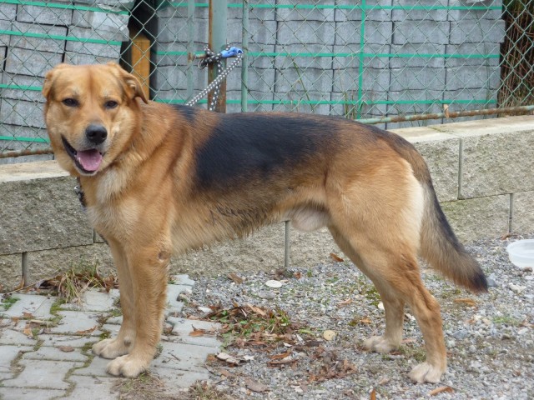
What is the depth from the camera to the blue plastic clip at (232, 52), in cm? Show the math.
Edge pixels: (221, 57), (241, 49)
Physical size parallel to the image plane ≈ 15.6 cm
Size in the image = √((241 − 221)² + (57 − 49)²) = 22 px
Focal length ≈ 770 px
Distance from the camera = focal length × physical size / size in the image = 770 × 15.6 / 22 = 546.0 cm
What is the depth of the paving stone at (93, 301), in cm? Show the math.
Edge pixels: (60, 305), (114, 306)
Physical size parallel to the image plane ≈ 36.5 cm
Size in the image = √((114 − 60)² + (306 − 305)²) = 54 px
Distance from the camera = focal length × physical size / size in the image = 770 × 36.5 / 54 = 520.5 cm
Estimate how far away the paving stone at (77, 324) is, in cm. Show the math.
Edge pixels: (50, 330), (98, 324)
Physical size parallel to the image plane ≈ 31.0 cm
Size in the image = √((98 − 50)² + (330 − 324)²) = 48 px
Distance from the camera = focal length × physical size / size in the image = 770 × 31.0 / 48 = 497.3 cm
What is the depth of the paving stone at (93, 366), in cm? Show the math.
Edge pixels: (72, 373), (108, 374)
Physical size parallel to the image plane ≈ 19.5 cm
Size in the image = √((108 − 72)² + (374 − 373)²) = 36 px
Distance from the camera = focal length × physical size / size in the image = 770 × 19.5 / 36 = 417.1 cm
